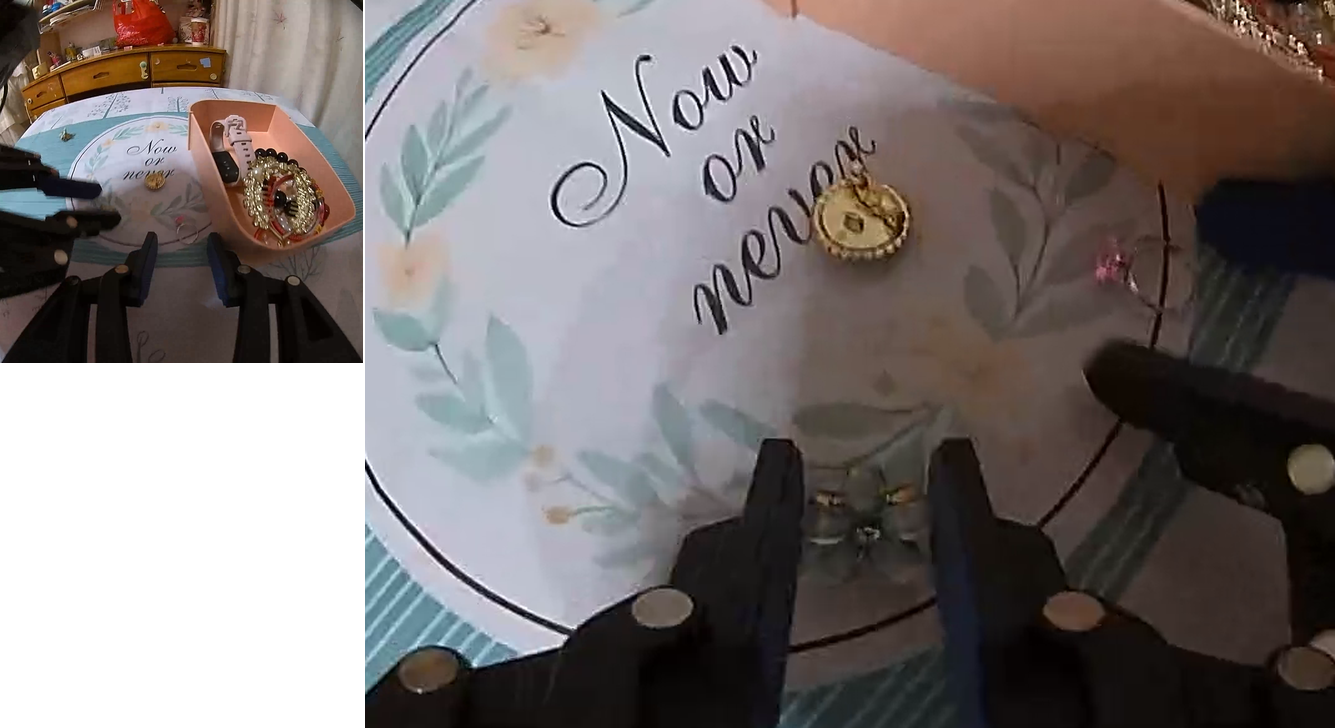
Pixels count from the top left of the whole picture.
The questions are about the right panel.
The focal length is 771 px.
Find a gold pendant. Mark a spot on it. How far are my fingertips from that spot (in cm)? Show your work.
Where the fingertips would meet: at (851, 472), depth ≈ 13.1 cm
Gold pendant: at (859, 215), depth ≈ 15.3 cm
Forward = object depth − fingertip depth = 15.3 − 13.1 = 2.2 cm
Right of the fingertips ≈ 0.2 cm
Down from the fingertips ≈ -4.6 cm
Total distance = √(forward² + right² + down²) = √(2.2² + 0.2² + (-4.6)²) = 5.1 cm
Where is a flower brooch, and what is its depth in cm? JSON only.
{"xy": [863, 516], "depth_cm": 12.6}
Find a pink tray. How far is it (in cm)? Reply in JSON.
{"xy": [1055, 39], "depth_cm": 14.2}
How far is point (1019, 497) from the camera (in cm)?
12.9
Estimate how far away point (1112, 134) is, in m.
0.155
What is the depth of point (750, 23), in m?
0.181
